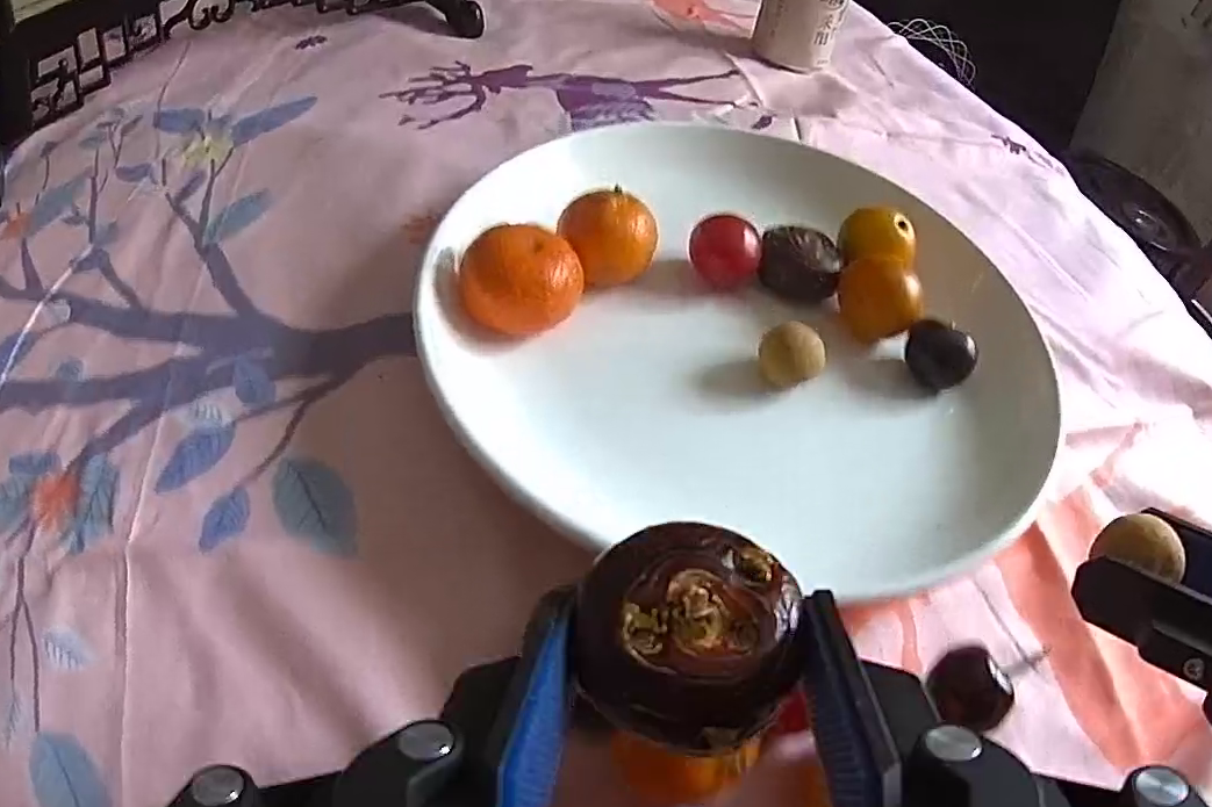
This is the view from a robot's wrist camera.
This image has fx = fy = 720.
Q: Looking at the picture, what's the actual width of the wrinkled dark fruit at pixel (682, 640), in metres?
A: Around 0.037 m.
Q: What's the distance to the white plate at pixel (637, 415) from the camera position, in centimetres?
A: Around 25.3 cm.
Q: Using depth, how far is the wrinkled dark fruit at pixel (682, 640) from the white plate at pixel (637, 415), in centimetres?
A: Around 14.9 cm.
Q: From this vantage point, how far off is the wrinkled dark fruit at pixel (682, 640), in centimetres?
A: Around 11.0 cm.
